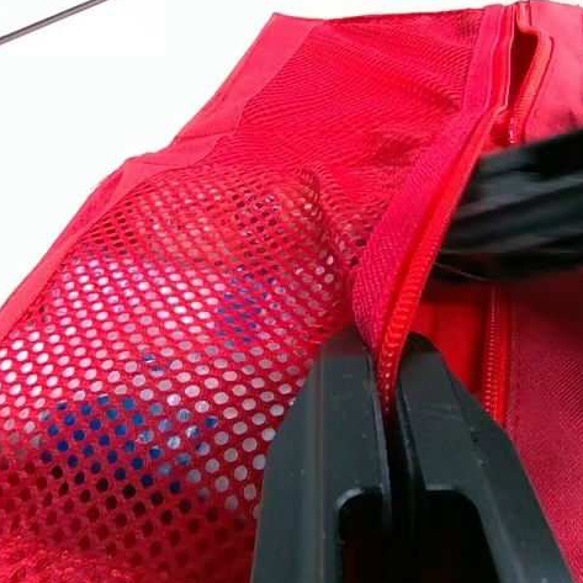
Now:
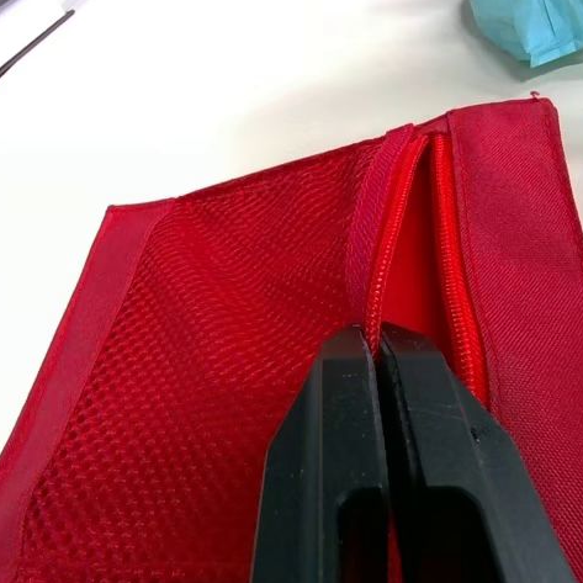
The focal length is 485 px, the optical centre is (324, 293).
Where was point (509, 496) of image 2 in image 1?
on the gripper
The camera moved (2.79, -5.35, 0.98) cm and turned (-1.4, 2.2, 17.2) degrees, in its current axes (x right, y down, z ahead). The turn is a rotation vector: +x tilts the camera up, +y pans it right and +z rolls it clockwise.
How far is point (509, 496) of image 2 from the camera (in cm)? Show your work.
Match in image 1: it moves with the camera, so can't triangulate
Estimated depth ≈ 5.8 cm
